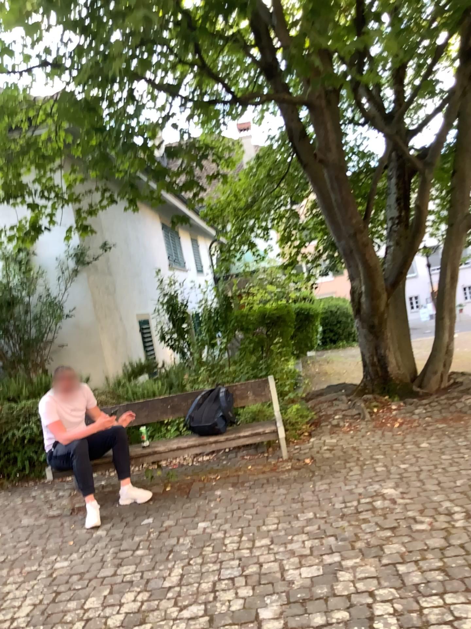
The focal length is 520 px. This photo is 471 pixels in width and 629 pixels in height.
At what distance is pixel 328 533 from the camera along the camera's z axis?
10.2 feet

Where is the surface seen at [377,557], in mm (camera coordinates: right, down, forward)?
(748, 1302, 2721)

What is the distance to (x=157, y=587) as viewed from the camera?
110 inches

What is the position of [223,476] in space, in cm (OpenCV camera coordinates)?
(-10, 152, 470)

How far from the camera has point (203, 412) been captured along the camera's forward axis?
461cm

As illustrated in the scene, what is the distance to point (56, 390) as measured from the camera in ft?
13.6

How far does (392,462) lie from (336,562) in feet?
5.58

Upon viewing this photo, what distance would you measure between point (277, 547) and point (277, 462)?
5.97 ft

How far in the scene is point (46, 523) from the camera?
4.18 metres

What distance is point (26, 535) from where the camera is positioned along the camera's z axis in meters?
3.97

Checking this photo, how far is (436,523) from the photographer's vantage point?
3.03 meters

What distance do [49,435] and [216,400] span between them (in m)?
1.42

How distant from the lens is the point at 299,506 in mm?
3652

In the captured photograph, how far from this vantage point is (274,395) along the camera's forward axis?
469cm

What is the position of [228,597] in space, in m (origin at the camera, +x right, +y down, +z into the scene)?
(-0.03, 1.42, 2.56)
